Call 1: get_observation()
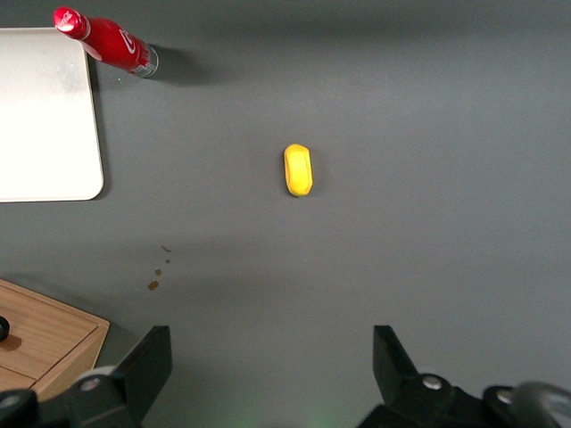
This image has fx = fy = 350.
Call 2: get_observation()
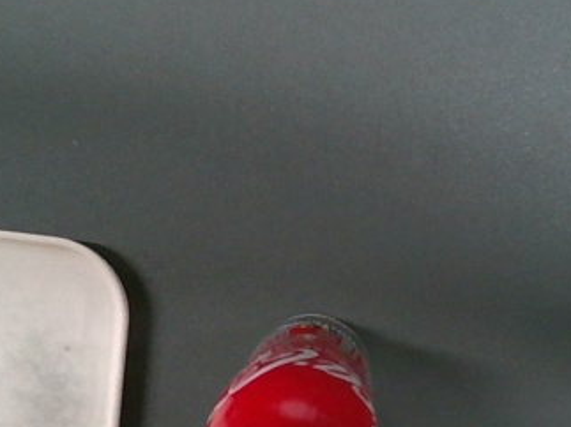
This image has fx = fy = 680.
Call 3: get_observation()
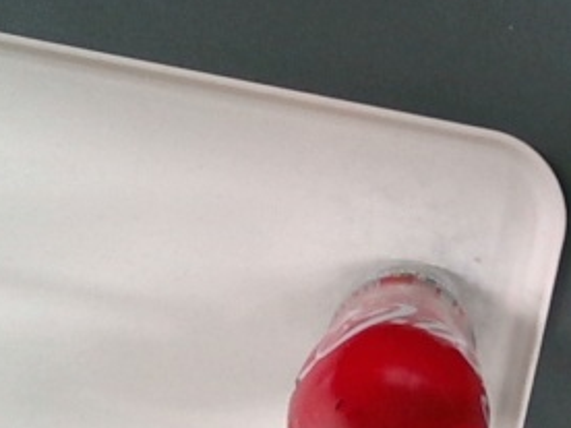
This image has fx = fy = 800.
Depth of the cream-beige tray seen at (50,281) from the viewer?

34.2 cm

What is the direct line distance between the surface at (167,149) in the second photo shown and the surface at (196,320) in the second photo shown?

7.7 cm

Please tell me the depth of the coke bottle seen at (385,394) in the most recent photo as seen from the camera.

17.2 cm

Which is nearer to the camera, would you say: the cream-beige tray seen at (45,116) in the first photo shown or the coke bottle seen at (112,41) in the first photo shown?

the coke bottle

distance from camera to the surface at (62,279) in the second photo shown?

30.6 cm

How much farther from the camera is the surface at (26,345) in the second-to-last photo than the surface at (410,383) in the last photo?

13.1 cm

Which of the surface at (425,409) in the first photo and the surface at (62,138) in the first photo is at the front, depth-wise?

the surface at (425,409) in the first photo

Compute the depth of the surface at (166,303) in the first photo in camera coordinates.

62.4 cm

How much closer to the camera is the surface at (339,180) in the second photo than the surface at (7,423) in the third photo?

4.8 cm

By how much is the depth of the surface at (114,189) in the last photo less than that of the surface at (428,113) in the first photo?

22.7 cm

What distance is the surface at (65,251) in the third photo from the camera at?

34.0 cm

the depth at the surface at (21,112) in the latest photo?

34.0 cm

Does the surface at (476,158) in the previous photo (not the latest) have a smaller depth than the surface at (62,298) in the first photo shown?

yes

